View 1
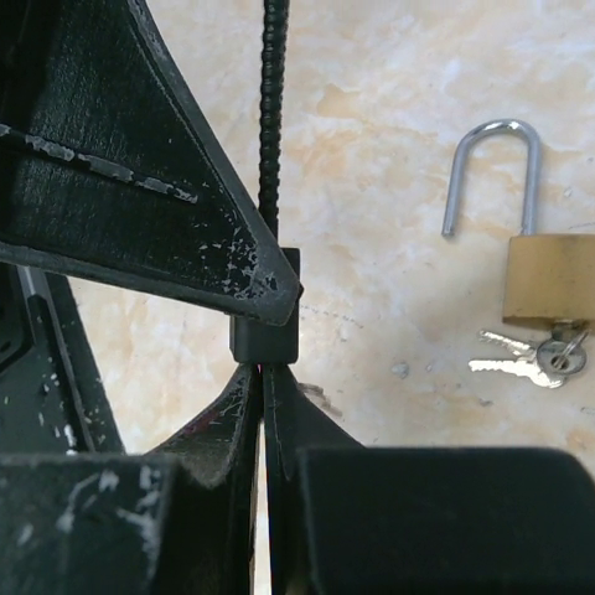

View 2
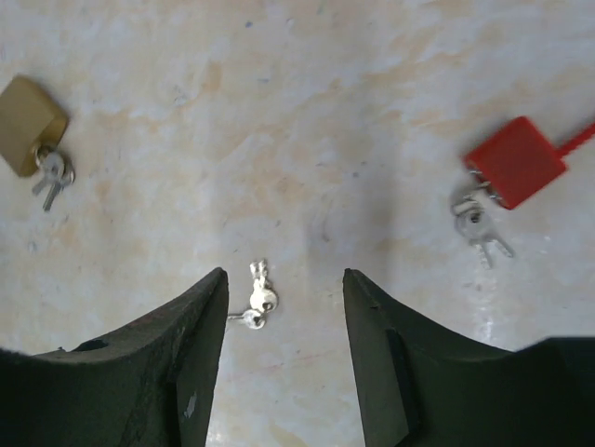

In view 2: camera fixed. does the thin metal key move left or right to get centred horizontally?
Left
